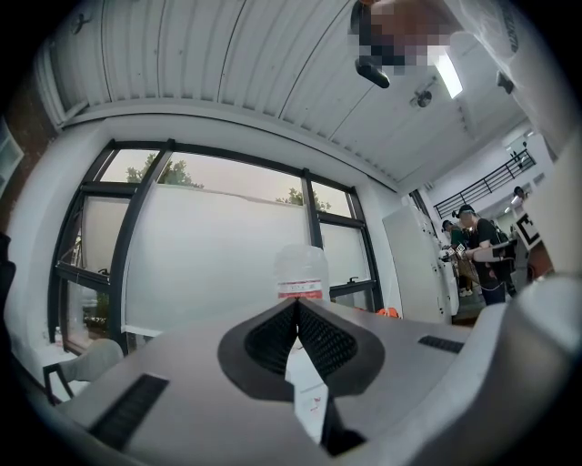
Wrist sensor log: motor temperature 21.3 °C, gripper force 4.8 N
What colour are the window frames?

black

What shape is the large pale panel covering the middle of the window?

roughly rectangular

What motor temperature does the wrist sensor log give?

21.3 °C

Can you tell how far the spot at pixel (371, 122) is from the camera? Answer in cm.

I'd estimate 134.0 cm.

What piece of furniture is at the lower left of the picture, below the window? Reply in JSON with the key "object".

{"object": "chair"}

